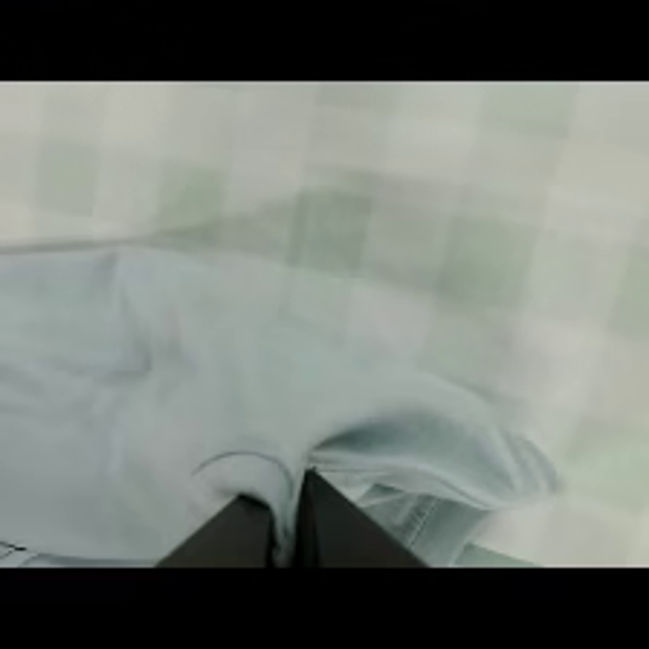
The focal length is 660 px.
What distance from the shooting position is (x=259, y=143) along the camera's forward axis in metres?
0.338

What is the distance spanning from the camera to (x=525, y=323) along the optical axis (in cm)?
31.6

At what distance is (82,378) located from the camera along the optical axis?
0.348 metres

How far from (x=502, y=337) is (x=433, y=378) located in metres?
0.038

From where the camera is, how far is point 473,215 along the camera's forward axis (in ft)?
1.029

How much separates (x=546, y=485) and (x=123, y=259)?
24.1 cm

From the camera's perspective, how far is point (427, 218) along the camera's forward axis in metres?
0.320

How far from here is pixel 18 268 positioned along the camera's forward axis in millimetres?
361

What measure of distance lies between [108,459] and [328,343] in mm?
129

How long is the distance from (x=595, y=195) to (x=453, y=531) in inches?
6.69

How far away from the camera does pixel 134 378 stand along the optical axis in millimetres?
343

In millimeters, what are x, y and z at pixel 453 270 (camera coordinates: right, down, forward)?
(83, -43, 321)

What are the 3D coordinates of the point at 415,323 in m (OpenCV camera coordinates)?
(0.067, -0.019, 0.332)

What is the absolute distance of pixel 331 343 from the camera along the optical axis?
0.342 meters

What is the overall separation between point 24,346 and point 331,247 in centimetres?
17.1

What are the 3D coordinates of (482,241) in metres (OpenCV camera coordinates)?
(0.095, -0.056, 0.315)

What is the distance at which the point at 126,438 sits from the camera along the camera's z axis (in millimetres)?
342

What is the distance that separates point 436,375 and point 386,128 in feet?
0.401
